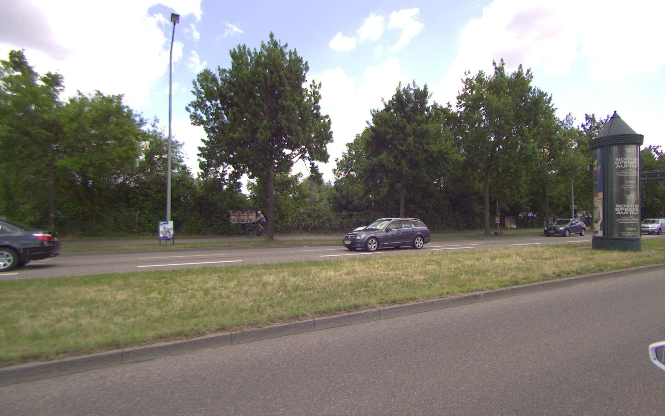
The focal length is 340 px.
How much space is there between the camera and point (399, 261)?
8328 millimetres

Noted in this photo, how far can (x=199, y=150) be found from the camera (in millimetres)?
20716

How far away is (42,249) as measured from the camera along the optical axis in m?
9.89

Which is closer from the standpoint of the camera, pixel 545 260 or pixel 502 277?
pixel 502 277

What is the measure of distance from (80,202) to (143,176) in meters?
4.19

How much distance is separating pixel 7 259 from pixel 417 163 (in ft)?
69.1

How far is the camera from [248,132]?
17.6 meters

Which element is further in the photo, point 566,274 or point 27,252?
point 27,252

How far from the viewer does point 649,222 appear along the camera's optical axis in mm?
31935

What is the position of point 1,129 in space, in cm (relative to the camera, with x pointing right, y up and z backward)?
(-1246, 292, -1276)

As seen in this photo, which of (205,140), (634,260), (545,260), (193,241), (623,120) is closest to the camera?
(545,260)

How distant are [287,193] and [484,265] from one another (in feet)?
70.6

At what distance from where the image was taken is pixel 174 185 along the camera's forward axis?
21.7m

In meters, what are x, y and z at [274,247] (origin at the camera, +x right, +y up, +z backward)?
(-3.04, -1.74, -16.97)

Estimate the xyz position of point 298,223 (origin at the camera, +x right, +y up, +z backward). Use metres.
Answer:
(-2.89, -0.97, -26.61)

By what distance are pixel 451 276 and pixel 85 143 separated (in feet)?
59.6

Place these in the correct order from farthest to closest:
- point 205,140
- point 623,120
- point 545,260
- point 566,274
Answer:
point 205,140
point 623,120
point 545,260
point 566,274

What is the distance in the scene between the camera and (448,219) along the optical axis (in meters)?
35.5

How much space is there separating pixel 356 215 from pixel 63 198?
2012cm

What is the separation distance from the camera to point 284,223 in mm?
25706

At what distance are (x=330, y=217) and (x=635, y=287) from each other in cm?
2230

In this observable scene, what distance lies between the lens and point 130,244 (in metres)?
16.1
